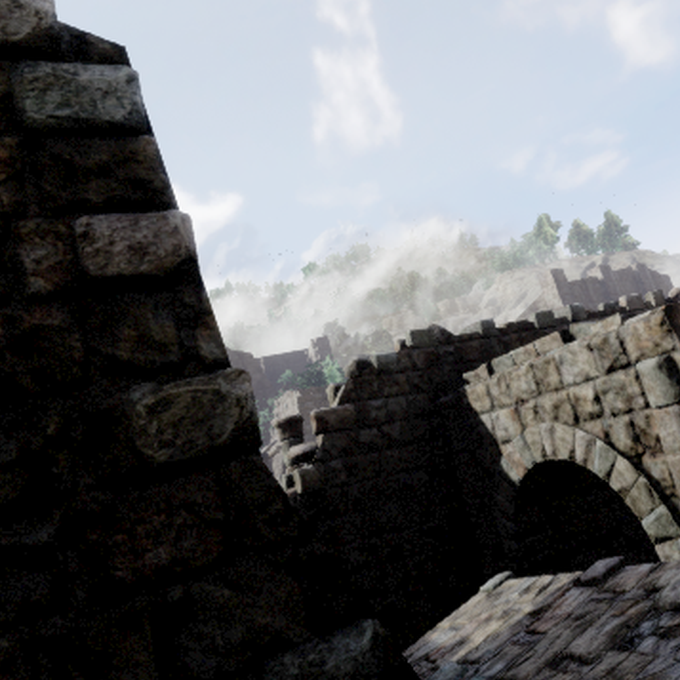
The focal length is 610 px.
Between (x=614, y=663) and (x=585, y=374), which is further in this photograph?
(x=585, y=374)

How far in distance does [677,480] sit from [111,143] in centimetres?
624

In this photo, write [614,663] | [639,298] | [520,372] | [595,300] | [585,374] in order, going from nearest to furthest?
[614,663], [585,374], [520,372], [639,298], [595,300]

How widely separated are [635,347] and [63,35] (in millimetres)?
6216

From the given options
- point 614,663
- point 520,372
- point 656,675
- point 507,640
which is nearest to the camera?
point 656,675

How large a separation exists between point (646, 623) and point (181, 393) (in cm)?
229

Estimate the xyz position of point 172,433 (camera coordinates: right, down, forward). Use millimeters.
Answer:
(-804, 442, 3181)

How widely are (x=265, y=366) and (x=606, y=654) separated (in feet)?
200

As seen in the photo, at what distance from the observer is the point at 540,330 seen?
40.1 feet

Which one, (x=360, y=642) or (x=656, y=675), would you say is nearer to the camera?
(x=656, y=675)

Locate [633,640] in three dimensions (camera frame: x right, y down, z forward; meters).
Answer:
(1.03, 1.04, 2.14)

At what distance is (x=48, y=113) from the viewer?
3376mm

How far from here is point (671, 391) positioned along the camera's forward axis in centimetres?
626

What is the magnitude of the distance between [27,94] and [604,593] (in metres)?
3.85

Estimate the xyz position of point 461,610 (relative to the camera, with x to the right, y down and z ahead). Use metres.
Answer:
(0.92, 1.95, 4.59)

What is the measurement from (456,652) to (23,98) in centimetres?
387

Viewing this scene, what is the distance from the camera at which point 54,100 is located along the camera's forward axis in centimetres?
340

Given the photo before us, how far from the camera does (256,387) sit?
175ft

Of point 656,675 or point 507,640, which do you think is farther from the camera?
point 507,640

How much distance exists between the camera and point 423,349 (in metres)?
11.1

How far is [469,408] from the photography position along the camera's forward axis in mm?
10146

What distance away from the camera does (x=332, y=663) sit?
3.14m

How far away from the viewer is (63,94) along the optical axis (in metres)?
3.43
